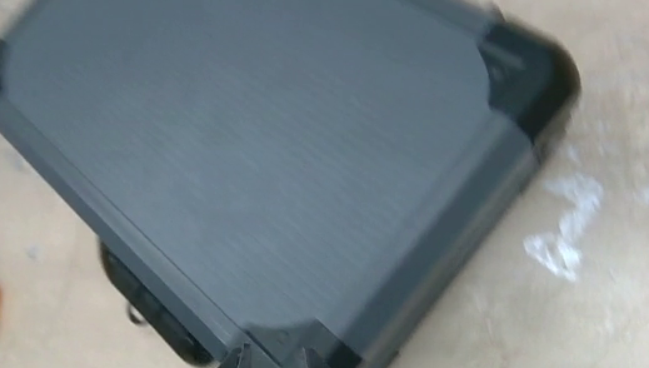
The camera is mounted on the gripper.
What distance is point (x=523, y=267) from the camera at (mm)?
Estimated at 329 millimetres.
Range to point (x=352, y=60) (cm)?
Somewhere near 27.6 centimetres.
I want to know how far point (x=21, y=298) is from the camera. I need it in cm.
Close to 45.5 centimetres.
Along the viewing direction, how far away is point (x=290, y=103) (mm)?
Depth: 277 millimetres.
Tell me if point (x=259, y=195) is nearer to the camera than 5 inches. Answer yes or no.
no
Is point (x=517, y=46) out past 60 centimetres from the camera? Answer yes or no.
no
